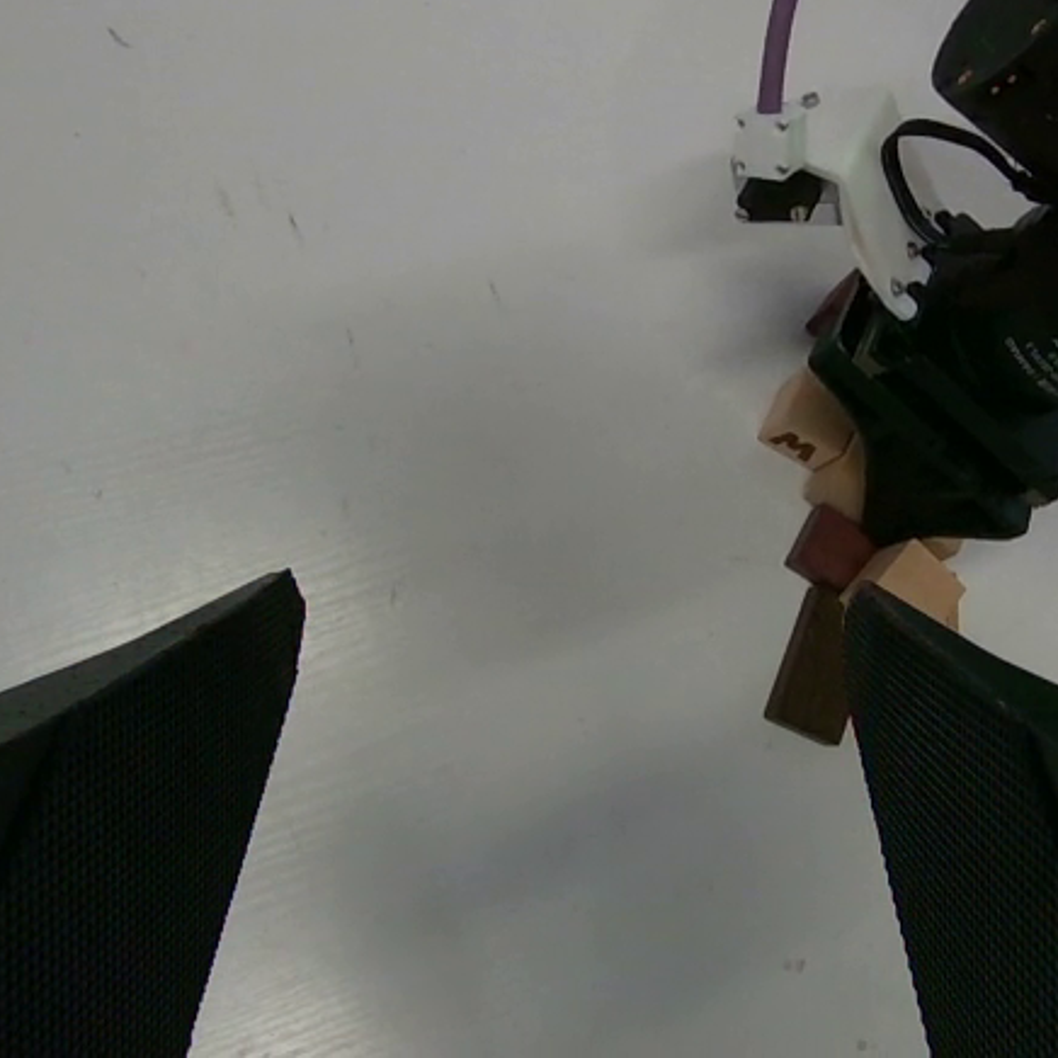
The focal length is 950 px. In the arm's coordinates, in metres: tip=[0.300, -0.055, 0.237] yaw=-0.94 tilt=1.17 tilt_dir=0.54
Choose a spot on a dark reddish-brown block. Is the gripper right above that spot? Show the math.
Dark reddish-brown block: pixel (831, 554)
Going straight down, the gripper lands at: (465, 688)
Gap right in the picture ~ 0.148 m
Gap up in the picture ~ 0.058 m
Picture right, in the arm's axes = (cos(yaw), sin(yaw)) = (cos(-0.94), sin(-0.94)) = (0.590, -0.808)
Picture up, in the arm's axes = (-sin(yaw), cos(yaw)) = (0.808, 0.590)
Move = gap right * picture right + gap up * picture up = 0.148 * (0.590, -0.808) + 0.058 * (0.808, 0.590) = (0.134, -0.085) m
Goal = tip + move = (0.300, -0.055) + (0.134, -0.085) = (0.434, -0.140) m
Length of the move = sqrt(0.134**2 + (-0.085)**2) = 0.159 m
Lined up (within 0.02 m)? 0.159 >= 0.02, so no
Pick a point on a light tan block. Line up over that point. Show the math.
Light tan block: pixel (809, 428)
Going straight down, the gripper lands at: (465, 688)
Gap right in the picture ~ 0.135 m
Gap up in the picture ~ 0.109 m
Picture right, in the arm's axes = (cos(yaw), sin(yaw)) = (cos(-0.94), sin(-0.94)) = (0.590, -0.808)
Picture up, in the arm's axes = (-sin(yaw), cos(yaw)) = (0.808, 0.590)
Move = gap right * picture right + gap up * picture up = 0.135 * (0.590, -0.808) + 0.109 * (0.808, 0.590) = (0.168, -0.045) m
Goal = tip + move = (0.300, -0.055) + (0.168, -0.045) = (0.468, -0.100) m
Length of the move = sqrt(0.168**2 + (-0.045)**2) = 0.174 m
Lined up to begin with (within 0.02 m)? 0.174 >= 0.02, so no
